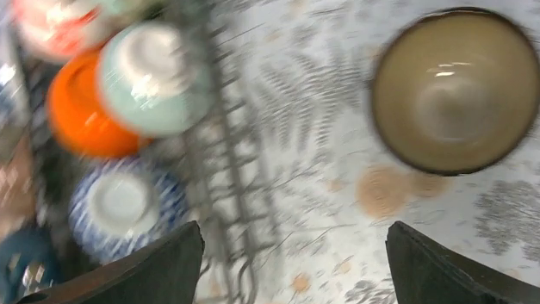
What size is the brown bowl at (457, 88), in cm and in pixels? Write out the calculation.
Actual span ≈ 10.9 cm
Edge pixels: (400, 34), (514, 148)
Span in pixels = √((514 - 400)² + (148 - 34)²) = 161 px
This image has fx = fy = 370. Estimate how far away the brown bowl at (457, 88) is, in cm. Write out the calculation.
Depth = focal length · actual span / span in pixels = 370 · 10.9 / 161 = 25.0 cm
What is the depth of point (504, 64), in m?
0.240
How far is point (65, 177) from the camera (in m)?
0.476
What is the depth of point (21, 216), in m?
0.449
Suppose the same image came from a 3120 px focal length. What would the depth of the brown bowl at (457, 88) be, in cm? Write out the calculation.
Depth = focal length · actual span / span in pixels = 3120 · 10.9 / 161 = 211.2 cm
